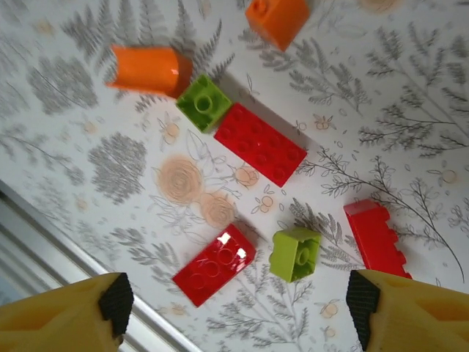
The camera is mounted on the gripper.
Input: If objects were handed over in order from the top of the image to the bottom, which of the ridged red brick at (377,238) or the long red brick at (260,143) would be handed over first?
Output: the long red brick
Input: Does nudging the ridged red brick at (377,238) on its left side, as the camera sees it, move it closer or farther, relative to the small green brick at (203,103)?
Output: farther
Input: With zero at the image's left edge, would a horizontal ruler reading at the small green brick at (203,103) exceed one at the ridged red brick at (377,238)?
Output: no
